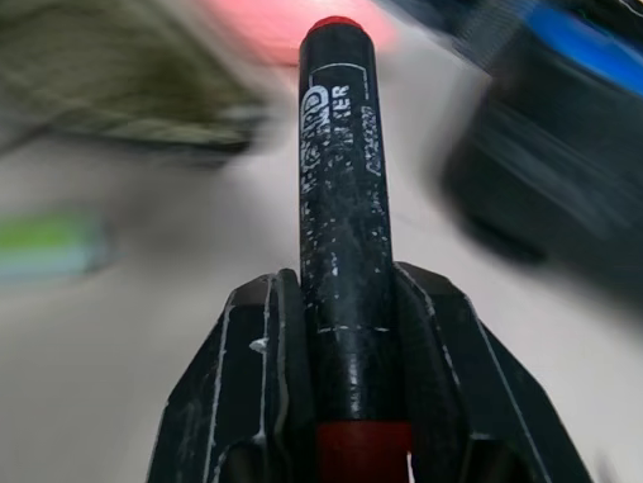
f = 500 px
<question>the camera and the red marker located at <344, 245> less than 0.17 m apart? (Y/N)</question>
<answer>Y.</answer>
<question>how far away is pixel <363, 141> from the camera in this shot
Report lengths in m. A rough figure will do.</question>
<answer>Around 0.11 m.</answer>
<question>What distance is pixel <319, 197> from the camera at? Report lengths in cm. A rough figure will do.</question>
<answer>Looks like 10 cm.</answer>
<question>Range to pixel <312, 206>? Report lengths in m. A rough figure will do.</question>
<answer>About 0.10 m.</answer>
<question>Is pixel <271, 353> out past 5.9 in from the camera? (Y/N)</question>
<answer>N.</answer>
